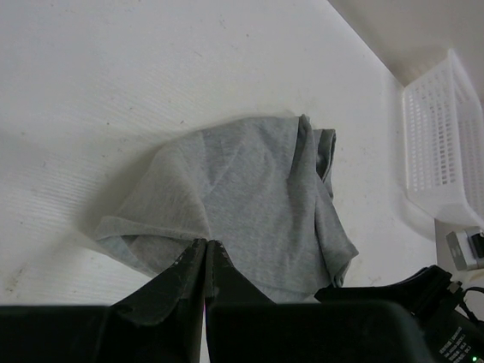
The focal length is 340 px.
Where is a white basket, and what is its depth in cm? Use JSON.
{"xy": [450, 186], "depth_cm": 59.8}
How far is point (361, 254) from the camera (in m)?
0.53
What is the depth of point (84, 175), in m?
0.27
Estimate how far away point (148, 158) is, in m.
0.30
